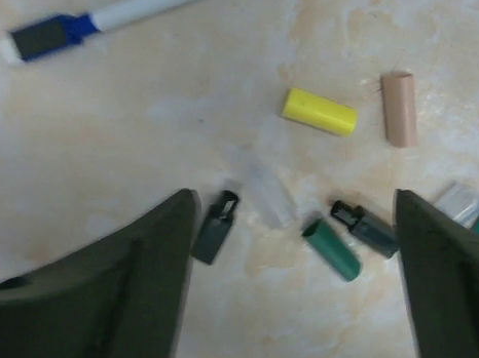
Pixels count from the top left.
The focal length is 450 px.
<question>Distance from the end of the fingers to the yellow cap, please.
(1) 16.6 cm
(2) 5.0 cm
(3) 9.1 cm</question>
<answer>2</answer>
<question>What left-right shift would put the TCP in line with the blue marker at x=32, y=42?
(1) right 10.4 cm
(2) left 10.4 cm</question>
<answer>2</answer>
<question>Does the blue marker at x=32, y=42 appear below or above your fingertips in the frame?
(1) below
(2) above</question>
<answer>2</answer>
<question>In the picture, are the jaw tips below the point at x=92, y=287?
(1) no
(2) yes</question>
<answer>1</answer>
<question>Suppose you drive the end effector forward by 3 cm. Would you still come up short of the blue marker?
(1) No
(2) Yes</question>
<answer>2</answer>
